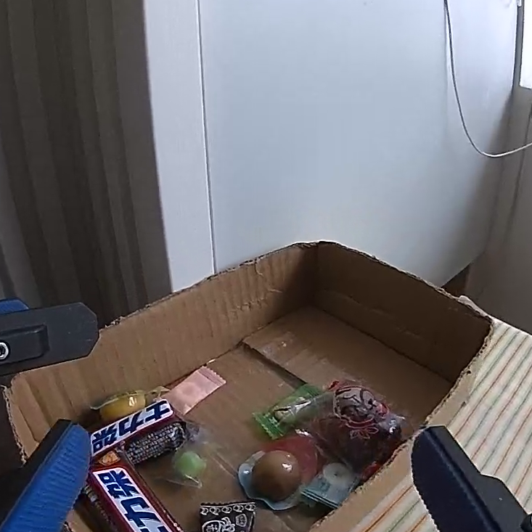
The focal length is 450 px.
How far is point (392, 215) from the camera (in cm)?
46.2
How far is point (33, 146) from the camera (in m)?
0.309
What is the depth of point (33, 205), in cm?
33.2
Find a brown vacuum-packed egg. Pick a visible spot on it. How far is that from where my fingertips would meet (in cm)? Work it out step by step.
Where the fingertips would meet: at (249, 429), depth ≈ 12.9 cm
Brown vacuum-packed egg: at (279, 471), depth ≈ 22.1 cm
Forward = object depth − fingertip depth = 22.1 − 12.9 = 9.2 cm
Right of the fingertips ≈ 1.6 cm
Down from the fingertips ≈ 4.9 cm
Distance = √(forward² + right² + down²) = √(9.2² + 1.6² + 4.9²) = 10.5 cm
